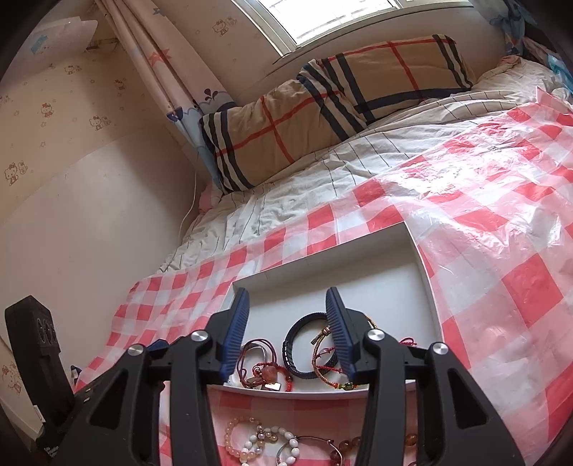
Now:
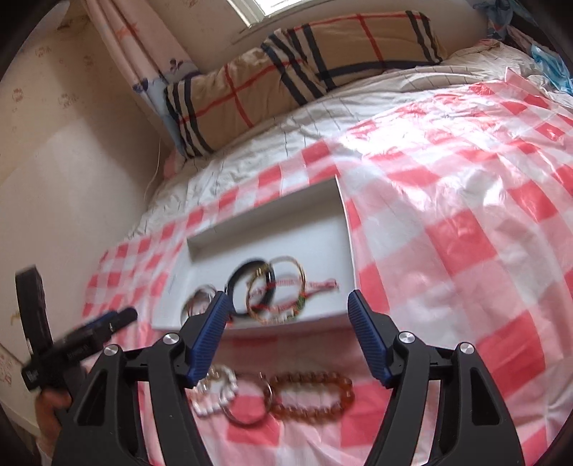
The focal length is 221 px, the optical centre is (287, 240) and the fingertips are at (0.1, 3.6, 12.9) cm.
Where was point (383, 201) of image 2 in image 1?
[454, 248]
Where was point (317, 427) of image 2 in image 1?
out of view
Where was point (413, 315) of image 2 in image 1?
[493, 371]
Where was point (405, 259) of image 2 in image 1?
[483, 312]
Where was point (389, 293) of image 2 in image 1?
[469, 349]
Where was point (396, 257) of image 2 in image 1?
[475, 311]
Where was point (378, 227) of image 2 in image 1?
[452, 277]
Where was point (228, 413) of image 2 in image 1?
out of view
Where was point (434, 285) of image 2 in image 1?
[513, 338]
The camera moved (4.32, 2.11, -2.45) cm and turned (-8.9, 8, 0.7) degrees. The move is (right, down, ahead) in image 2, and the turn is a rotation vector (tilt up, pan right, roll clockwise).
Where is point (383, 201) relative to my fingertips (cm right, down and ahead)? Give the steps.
Same point in image 1: (454, 248)
Lens distortion: too large to triangulate
Depth ≈ 23.2 cm
Right of the camera ≈ 10.8 cm
Down from the camera ≈ -4.5 cm
From the fingertips = (right, down, depth) - fingertips = (10.8, -4.5, 23.2) - (0.1, 3.6, 12.9) = (10.7, -8.1, 10.3) cm
Would the fingertips close on that exact spot? no
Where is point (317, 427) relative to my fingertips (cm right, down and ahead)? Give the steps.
Same point in image 1: out of view, so can't triangulate
Depth ≈ 12.7 cm
Right of the camera ≈ 2.4 cm
Down from the camera ≈ 14.8 cm
From the fingertips = (right, down, depth) - fingertips = (2.4, 14.8, 12.7) - (0.1, 3.6, 12.9) = (2.3, 11.2, -0.2) cm
Would the fingertips close on that exact spot? no
